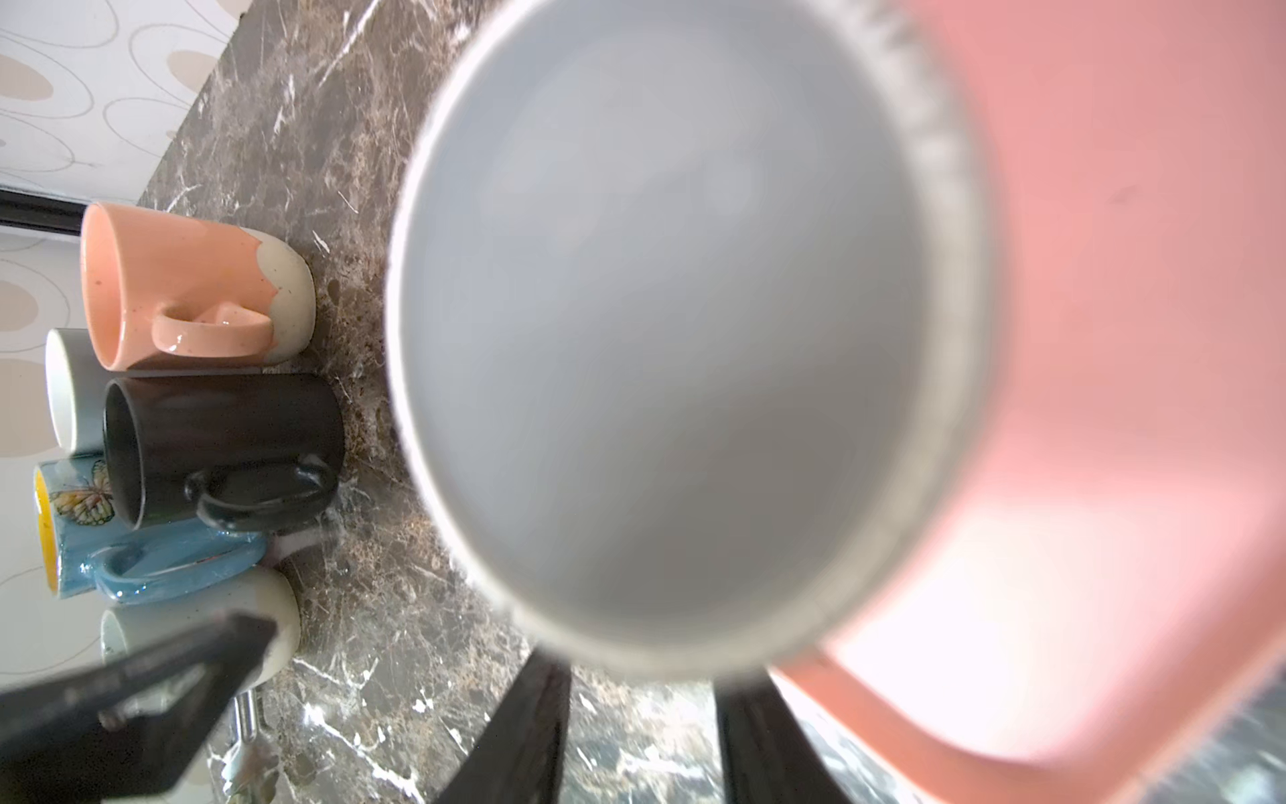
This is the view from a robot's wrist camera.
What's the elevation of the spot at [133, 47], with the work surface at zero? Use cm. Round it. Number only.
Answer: 3
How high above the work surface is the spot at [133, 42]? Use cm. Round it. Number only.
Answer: 3
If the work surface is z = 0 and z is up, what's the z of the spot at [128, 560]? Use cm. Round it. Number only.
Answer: 9
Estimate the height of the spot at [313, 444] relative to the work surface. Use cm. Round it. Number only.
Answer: 2
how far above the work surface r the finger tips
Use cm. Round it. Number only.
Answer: 8
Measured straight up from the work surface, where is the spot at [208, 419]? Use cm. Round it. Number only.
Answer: 7
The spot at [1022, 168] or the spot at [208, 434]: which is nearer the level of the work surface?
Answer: spot at [1022, 168]
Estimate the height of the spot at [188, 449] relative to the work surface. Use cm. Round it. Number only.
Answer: 8
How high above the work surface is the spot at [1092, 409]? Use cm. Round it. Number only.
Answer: 0
